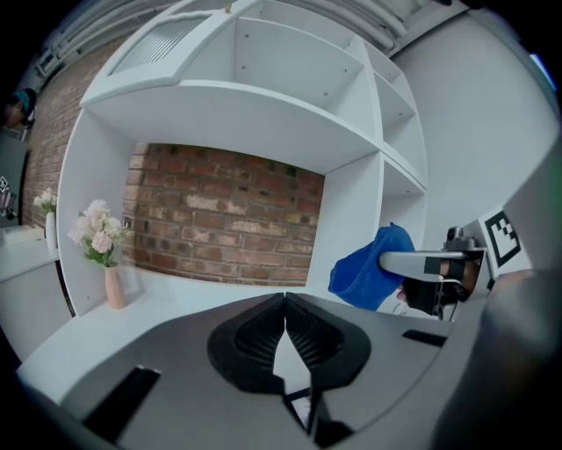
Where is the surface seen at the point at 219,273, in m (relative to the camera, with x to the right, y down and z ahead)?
(-0.243, 0.179, 0.457)

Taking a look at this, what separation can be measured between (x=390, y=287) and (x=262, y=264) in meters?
0.432

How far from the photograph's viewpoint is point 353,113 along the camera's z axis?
28.6 cm

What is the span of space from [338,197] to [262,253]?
333 millimetres

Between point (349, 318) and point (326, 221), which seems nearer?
point (349, 318)

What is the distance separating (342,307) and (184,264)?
1.770ft

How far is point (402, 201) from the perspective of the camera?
390 mm

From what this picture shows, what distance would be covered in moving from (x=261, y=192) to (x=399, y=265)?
0.447 metres

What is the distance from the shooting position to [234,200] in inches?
17.74

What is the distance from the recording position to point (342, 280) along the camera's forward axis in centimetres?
16.5

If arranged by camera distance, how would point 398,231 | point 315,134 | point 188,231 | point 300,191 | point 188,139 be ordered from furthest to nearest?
1. point 300,191
2. point 188,231
3. point 188,139
4. point 315,134
5. point 398,231

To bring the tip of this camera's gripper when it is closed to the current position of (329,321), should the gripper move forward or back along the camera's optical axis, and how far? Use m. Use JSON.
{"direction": "back", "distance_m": 0.049}

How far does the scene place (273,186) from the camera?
484mm

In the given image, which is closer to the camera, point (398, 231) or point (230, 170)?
point (398, 231)

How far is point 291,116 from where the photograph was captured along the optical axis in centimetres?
20.0

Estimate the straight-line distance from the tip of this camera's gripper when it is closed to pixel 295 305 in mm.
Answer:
19

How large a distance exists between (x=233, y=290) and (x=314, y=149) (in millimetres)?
485

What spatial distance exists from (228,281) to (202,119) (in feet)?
1.687

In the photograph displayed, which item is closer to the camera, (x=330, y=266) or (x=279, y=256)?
(x=330, y=266)

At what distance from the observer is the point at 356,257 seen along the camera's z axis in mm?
167

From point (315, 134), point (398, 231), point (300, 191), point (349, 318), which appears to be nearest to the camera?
point (349, 318)

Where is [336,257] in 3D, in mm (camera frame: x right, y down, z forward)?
(141, 85, 341)

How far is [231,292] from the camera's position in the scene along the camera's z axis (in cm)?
39.8

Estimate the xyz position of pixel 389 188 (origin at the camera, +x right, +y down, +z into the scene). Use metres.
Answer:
(0.361, -0.131, 0.378)

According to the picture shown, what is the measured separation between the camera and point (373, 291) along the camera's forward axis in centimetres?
14.4

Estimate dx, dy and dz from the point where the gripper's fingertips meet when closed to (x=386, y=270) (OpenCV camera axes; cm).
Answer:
(12.2, 0.3, 3.0)

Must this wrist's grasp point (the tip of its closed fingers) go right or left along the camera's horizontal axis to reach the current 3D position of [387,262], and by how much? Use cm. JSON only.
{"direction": "right", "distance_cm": 12.1}
